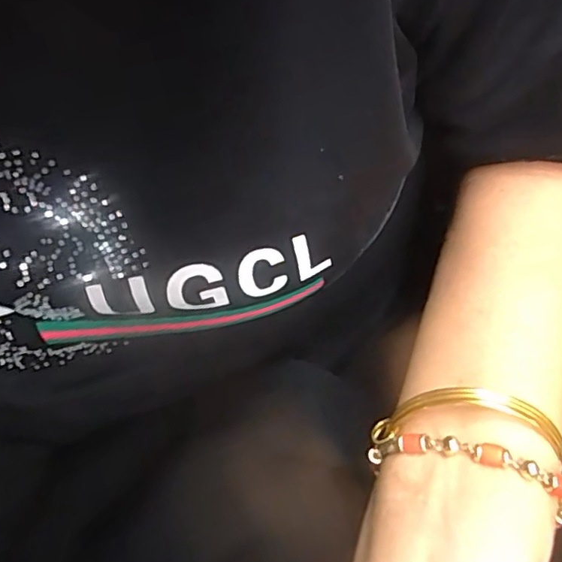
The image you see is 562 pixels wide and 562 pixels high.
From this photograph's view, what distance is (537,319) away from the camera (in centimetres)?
19.6

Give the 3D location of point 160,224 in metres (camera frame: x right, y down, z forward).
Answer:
(-0.036, -0.019, 0.190)

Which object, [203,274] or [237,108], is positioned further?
[203,274]

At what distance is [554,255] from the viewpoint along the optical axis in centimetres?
21.0

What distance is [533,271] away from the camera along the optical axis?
0.21m

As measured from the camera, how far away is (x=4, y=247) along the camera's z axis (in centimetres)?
18.7

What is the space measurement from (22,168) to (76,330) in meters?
0.07

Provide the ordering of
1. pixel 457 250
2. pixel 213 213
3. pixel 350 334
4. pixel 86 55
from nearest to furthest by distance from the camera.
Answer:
pixel 86 55, pixel 213 213, pixel 457 250, pixel 350 334

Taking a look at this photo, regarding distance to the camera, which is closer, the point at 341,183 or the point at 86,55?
the point at 86,55

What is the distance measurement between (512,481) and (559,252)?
96 millimetres

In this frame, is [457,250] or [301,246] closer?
[301,246]

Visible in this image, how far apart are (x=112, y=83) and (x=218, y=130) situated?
0.03 m

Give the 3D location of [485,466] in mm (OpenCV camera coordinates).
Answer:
(62, 55, 165)

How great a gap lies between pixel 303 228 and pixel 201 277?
1.49 inches

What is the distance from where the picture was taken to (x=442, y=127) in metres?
0.21

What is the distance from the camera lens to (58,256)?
19.2cm

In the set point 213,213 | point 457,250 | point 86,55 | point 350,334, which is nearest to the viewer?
point 86,55

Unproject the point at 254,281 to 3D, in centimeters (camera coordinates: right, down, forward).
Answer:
(-0.8, 0.0, 20.5)

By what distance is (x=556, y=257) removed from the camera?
0.21m

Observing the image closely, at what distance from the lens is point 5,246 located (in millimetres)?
187

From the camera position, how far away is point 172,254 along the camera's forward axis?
0.19 m

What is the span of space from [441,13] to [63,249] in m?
0.14
